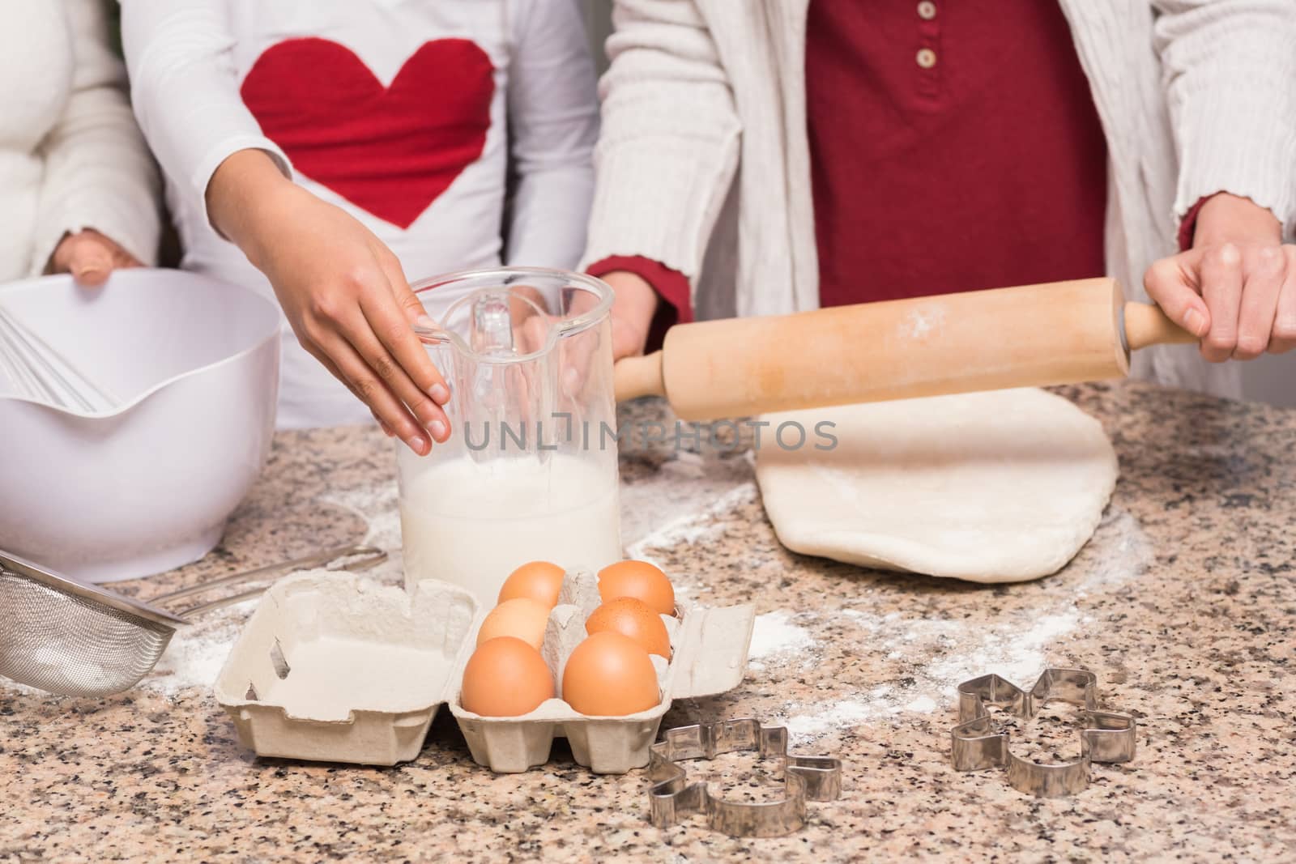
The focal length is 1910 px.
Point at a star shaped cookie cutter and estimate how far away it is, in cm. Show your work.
Pixel: (736, 812)
Edge pixels: (648, 773), (840, 786)
Span in the image = sqrt((840 - 648)^2 + (786 - 773)^2) = 192 px
Actual span ≈ 9.2 cm
Depth = focal length * actual span / span in the image = 1910 * 9.2 / 192 = 91.5 cm
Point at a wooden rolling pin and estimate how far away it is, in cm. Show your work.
Pixel: (900, 349)
Edge pixels: (616, 380), (1195, 337)
Span in the image = sqrt((1195 - 616)^2 + (380 - 337)^2) = 581 px
Actual span ≈ 35.2 cm
Depth = focal length * actual span / span in the image = 1910 * 35.2 / 581 = 115.7 cm
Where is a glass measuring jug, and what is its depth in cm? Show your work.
Pixel: (516, 430)
Edge pixels: (492, 604), (535, 270)
Span in the image = sqrt((535 - 492)^2 + (604 - 270)^2) = 337 px
Actual span ≈ 18.4 cm
Depth = focal length * actual span / span in the image = 1910 * 18.4 / 337 = 104.3 cm
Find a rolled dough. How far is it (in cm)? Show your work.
Pixel: (943, 485)
Edge pixels: (761, 487), (1114, 482)
Span in the image = sqrt((1114 - 761)^2 + (487 - 482)^2) = 353 px
Actual span ≈ 22.1 cm
Depth = focal length * actual span / span in the image = 1910 * 22.1 / 353 = 119.6 cm
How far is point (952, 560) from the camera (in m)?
1.085
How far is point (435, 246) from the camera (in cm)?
148.9
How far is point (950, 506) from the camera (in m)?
1.169
